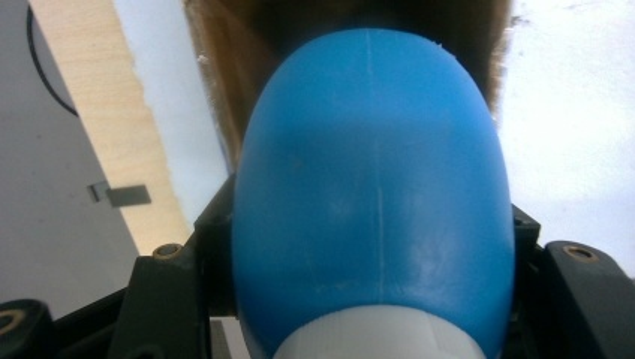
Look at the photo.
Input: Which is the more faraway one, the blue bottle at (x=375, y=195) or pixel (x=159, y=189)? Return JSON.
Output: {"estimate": "pixel (x=159, y=189)"}
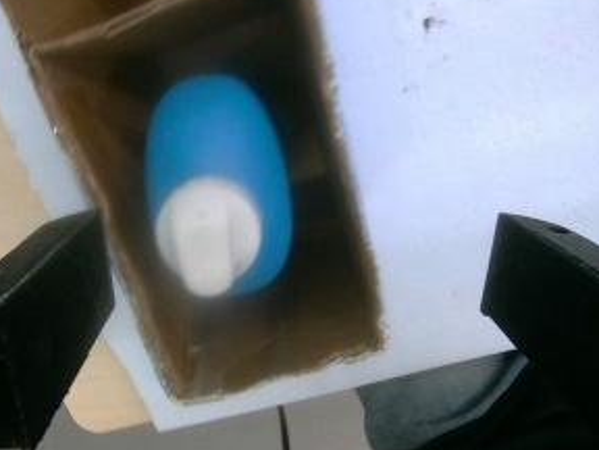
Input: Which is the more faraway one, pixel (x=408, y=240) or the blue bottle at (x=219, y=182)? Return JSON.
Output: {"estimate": "pixel (x=408, y=240)"}
